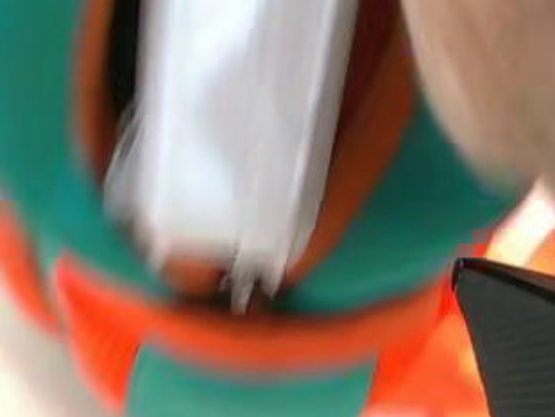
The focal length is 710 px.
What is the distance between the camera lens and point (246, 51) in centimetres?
8.1

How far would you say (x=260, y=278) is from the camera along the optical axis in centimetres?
9.9

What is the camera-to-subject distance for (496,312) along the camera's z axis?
0.096 meters

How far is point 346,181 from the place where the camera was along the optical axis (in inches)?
3.67

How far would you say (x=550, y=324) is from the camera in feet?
0.275

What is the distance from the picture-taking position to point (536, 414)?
8.7 cm
